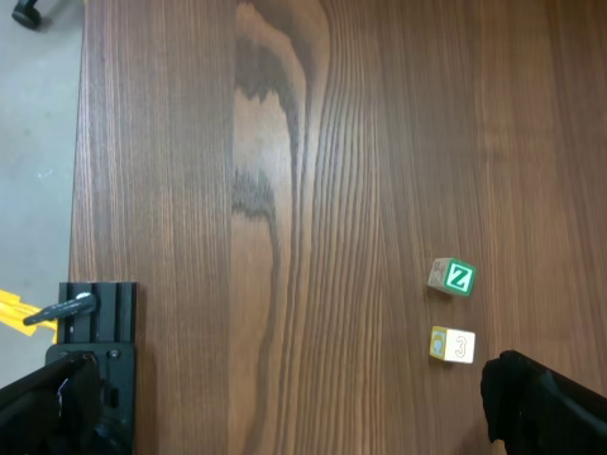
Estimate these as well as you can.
1. With 40 cm more along my pointing direction, would I still be short of the pale whitish block @ 453,341? (yes/no)
No.
2. 10 cm forward along the gripper axis — would that still leave it short of the green-faced cube @ 453,272? (yes/no)
Yes.
3. what sideways move puts the gripper in line with the pale whitish block @ 453,341? Report lengths in cm.
Right 14.9 cm.
